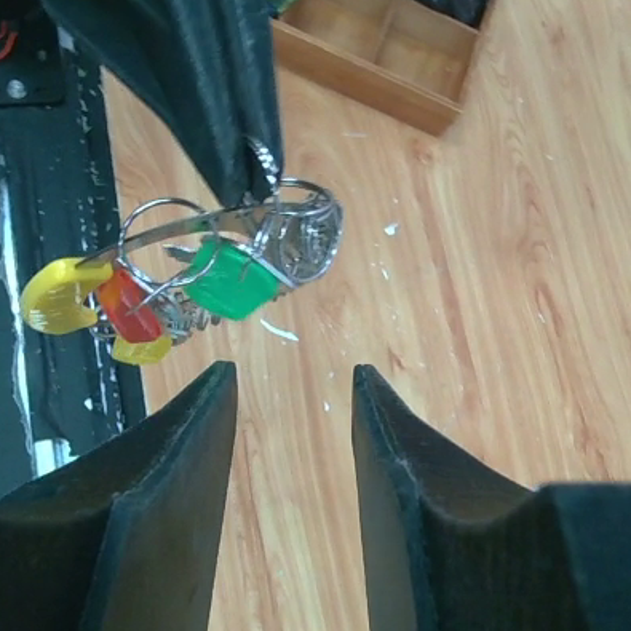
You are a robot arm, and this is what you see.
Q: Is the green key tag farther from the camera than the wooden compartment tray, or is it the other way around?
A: The more distant is the wooden compartment tray.
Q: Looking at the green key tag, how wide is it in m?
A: Just about 0.019 m.
